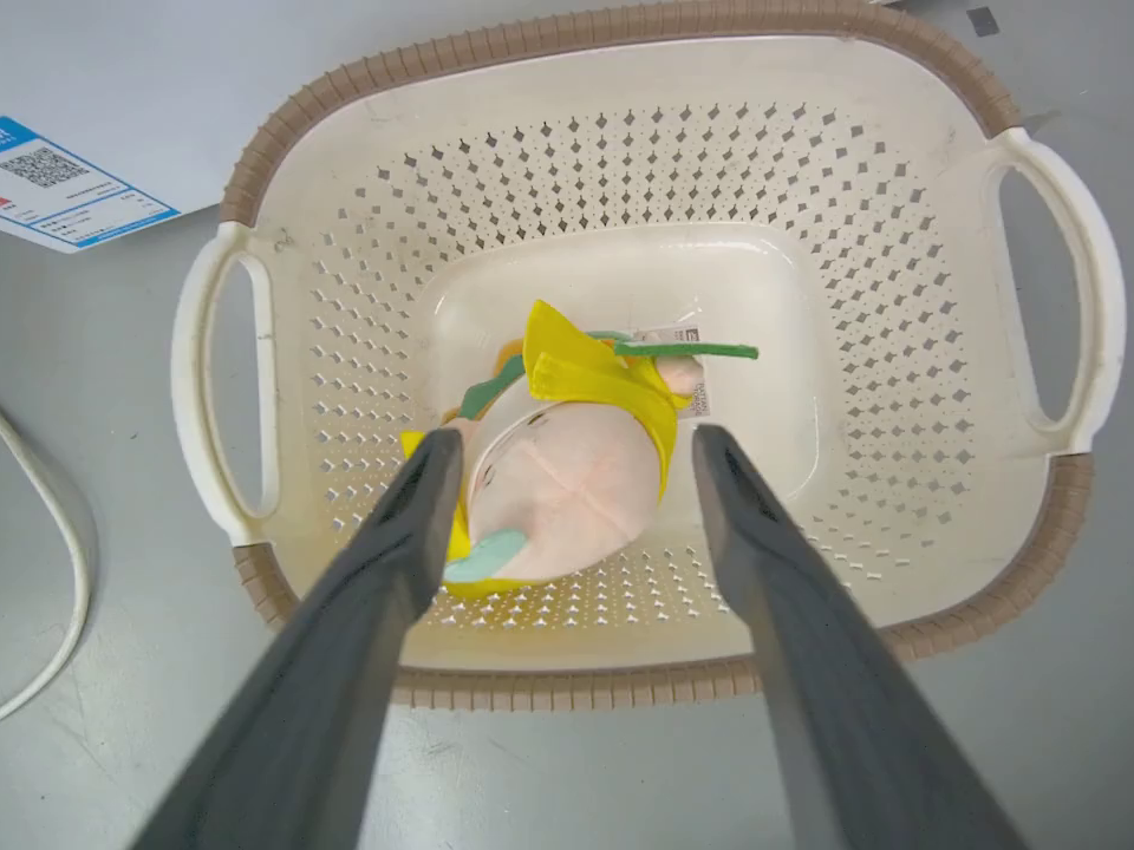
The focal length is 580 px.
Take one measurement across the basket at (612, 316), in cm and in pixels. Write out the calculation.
Real size ≈ 30.9 cm
Opposite edges: (183, 294), (1122, 343)
Size in the image = √((1122 - 183)² + (343 - 294)²) = 940 px
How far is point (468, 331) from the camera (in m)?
0.359
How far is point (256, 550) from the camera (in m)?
0.200
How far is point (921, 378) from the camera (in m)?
0.264
